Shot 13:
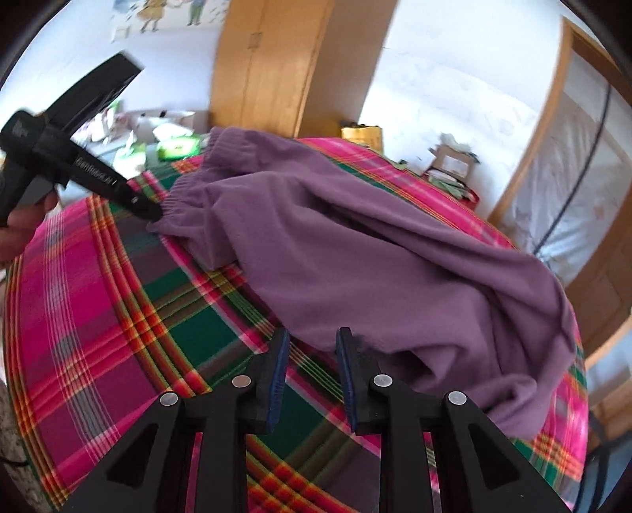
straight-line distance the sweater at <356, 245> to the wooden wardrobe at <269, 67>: 120.0 cm.
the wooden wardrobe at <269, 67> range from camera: 85.3 cm.
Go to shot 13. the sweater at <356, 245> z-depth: 18.5 cm.
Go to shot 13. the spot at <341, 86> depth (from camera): 97.7 cm.
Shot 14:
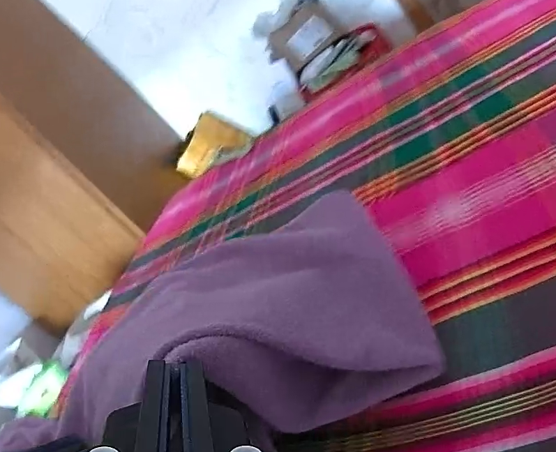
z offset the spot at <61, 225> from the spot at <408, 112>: 82.2 cm.
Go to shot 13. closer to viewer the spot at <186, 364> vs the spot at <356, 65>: The spot at <186, 364>.
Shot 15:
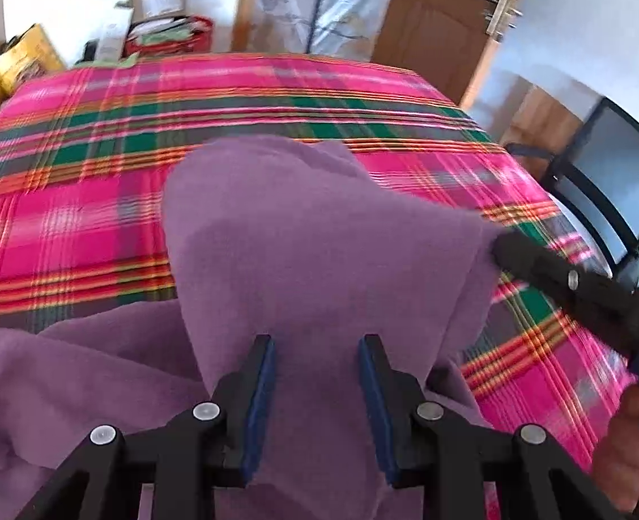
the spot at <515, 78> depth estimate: 111.7 cm.
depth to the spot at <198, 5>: 100.2 cm.
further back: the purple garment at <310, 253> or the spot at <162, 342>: The spot at <162, 342>.
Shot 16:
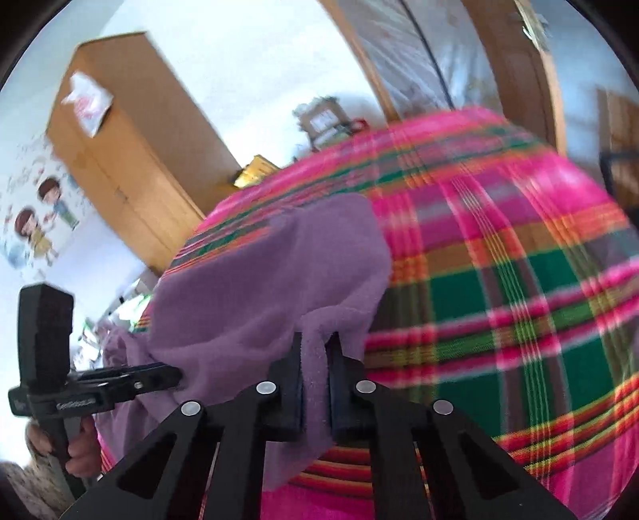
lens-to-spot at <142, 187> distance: 99.1 cm.
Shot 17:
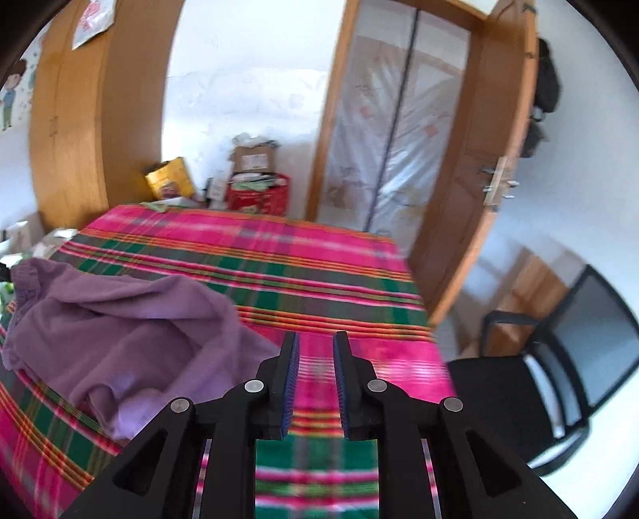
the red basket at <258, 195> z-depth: 108.9 cm.
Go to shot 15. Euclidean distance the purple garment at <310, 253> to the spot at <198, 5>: 137.4 cm.
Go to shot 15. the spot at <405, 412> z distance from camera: 7.8 cm.
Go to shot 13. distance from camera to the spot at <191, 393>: 11.7 cm.
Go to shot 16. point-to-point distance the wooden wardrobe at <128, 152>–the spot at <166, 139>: 21.7 cm.
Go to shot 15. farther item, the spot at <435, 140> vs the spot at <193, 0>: The spot at <193, 0>.
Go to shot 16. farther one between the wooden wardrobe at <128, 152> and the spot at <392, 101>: The spot at <392, 101>.
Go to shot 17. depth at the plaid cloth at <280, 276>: 38.0 cm.
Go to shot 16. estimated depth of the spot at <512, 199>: 18.7 cm.
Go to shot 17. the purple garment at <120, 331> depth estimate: 19.0 cm.
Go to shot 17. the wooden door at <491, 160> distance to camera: 63.4 cm.
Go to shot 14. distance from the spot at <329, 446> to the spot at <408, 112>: 32.3 cm.
